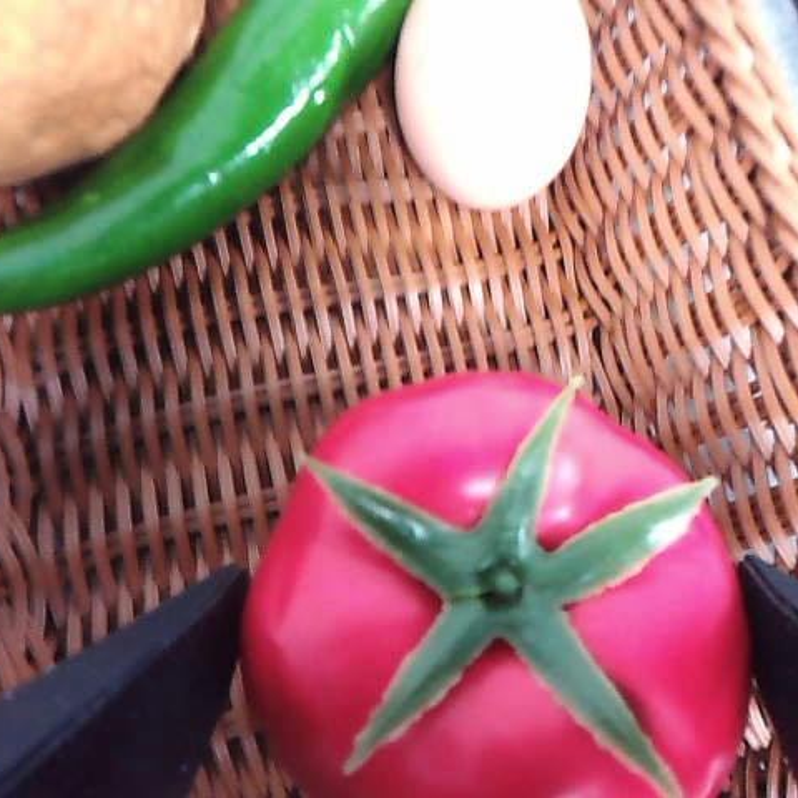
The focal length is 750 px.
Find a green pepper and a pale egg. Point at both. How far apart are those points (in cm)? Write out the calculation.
Green pepper: pixel (185, 158), depth ≈ 15.7 cm
Pale egg: pixel (491, 92), depth ≈ 16.0 cm
Offset across the image ≈ 6.5 cm
Depth offset = 16.0 - 15.7 = 0.3 cm
Distance = sqrt(offset across the image^2 + depth offset^2) = sqrt(6.5^2 + 0.3^2) = 6.5 cm
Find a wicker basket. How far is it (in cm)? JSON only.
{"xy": [665, 300], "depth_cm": 16.8}
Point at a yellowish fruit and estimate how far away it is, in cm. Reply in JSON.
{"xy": [59, 75], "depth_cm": 12.9}
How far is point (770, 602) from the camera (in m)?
0.11
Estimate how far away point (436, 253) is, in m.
0.19
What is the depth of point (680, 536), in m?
0.10
